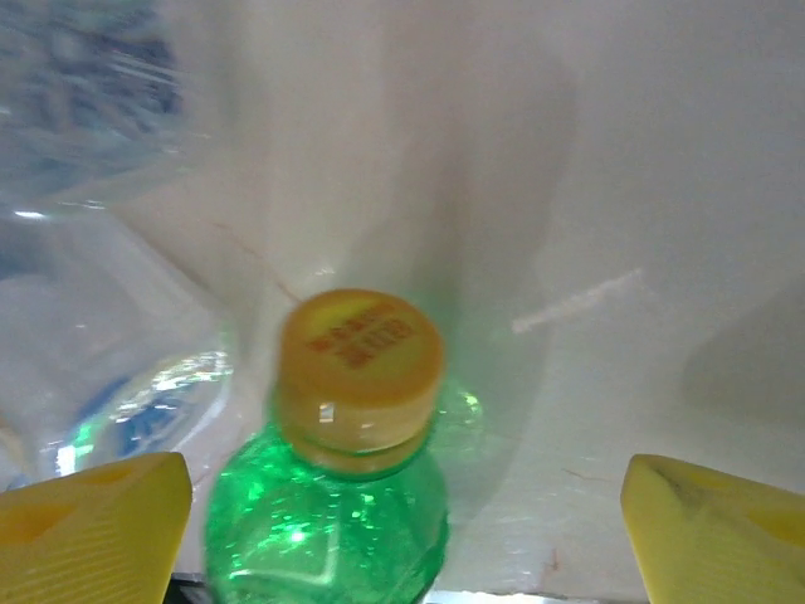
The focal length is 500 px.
1. Looking at this image, would you say the green bottle at (325, 535) sits to the right of the gripper?
(A) Yes
(B) No
B
2. How must the ridged yellow cap at (360, 363) translate in the camera frame (left/right, up/down, forward/back) to arrive where the green bottle at (325, 535) is?
(A) 0.3 in left, 1.4 in up, 0.5 in forward
(B) 0.3 in left, 1.4 in down, 0.5 in forward
B
